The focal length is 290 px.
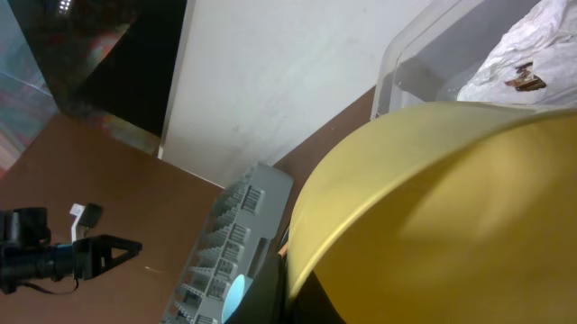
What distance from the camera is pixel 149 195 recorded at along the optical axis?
1.12m

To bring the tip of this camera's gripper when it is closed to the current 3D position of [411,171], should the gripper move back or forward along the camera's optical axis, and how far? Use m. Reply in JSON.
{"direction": "back", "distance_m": 0.032}

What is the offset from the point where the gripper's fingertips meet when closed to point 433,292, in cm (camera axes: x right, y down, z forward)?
(6.8, 2.5, 3.8)

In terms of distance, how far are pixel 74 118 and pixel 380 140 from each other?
1323 mm

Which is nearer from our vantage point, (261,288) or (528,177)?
(261,288)

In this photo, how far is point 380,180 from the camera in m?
0.07

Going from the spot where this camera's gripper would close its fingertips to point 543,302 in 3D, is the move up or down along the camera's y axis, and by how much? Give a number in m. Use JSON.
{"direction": "down", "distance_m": 0.023}

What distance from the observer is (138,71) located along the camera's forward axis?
77.9 cm

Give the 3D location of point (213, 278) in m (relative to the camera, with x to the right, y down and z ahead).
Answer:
(-0.148, 0.238, 0.594)

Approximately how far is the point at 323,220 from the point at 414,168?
0.03 meters

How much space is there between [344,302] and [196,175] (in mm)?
1178

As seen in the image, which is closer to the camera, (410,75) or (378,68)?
(410,75)

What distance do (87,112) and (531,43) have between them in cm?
126.4

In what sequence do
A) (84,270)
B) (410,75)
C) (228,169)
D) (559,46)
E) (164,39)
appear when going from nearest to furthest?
(559,46) < (410,75) < (84,270) < (164,39) < (228,169)

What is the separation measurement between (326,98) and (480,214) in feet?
1.76

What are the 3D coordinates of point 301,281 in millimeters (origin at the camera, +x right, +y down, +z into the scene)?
(4, 29, 70)

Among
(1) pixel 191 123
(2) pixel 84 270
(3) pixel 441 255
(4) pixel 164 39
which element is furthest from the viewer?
(1) pixel 191 123

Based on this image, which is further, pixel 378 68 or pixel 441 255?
pixel 378 68

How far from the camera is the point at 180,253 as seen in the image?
3.599ft

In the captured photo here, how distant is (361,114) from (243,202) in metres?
0.32

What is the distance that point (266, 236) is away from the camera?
2.161ft

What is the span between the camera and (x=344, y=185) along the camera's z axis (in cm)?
7.9

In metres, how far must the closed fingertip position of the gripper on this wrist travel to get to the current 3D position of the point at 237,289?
0.44

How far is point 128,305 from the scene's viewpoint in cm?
98.4

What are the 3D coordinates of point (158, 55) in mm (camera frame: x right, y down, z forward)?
(-306, -255, 696)

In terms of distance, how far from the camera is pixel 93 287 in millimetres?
965

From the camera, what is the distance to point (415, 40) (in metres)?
0.31
